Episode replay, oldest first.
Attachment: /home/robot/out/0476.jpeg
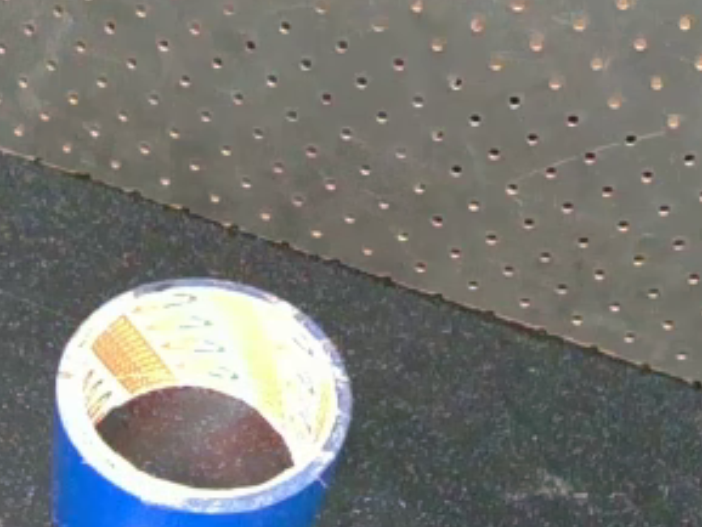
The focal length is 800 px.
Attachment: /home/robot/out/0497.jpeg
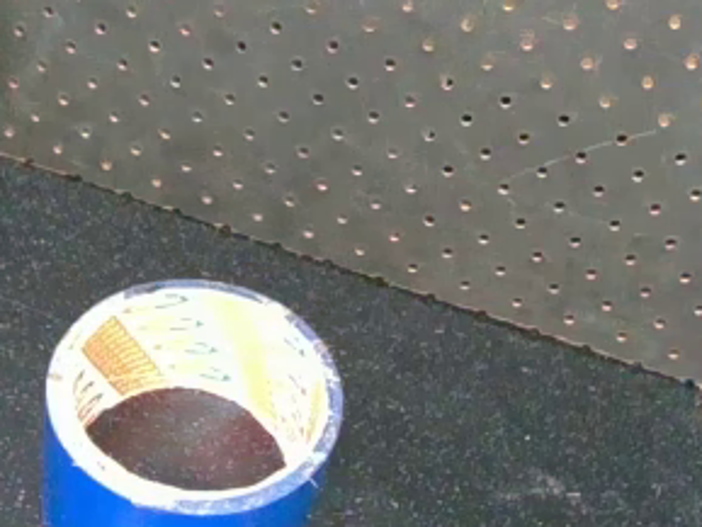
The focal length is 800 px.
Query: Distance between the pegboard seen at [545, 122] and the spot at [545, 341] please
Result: Measured in 3D, the distance from the pegboard seen at [545, 122] to the spot at [545, 341] is 4.3 inches.
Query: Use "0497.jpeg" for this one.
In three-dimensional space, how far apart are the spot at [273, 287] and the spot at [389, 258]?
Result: The spot at [389, 258] lies at a distance from the spot at [273, 287] of about 2.2 inches.
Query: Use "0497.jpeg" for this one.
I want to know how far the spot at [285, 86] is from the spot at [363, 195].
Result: Going straight from the spot at [285, 86] to the spot at [363, 195] covers 2.4 inches.
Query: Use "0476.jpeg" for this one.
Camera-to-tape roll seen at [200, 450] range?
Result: The camera sees the tape roll seen at [200, 450] at a depth of 11.3 inches.
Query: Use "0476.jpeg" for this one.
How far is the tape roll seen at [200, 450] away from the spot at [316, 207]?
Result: The estimated distance from the spot at [316, 207] to the tape roll seen at [200, 450] is 5.2 inches.
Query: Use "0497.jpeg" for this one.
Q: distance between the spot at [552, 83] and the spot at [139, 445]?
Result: The vector from the spot at [552, 83] to the spot at [139, 445] has a length of 8.4 inches.
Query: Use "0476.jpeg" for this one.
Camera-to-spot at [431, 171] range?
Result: The depth of the spot at [431, 171] is 13.9 inches.
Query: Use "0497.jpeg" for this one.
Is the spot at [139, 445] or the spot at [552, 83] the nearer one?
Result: Weighing the spot at [139, 445] against the spot at [552, 83] for camera distance, the nearer is the spot at [139, 445].
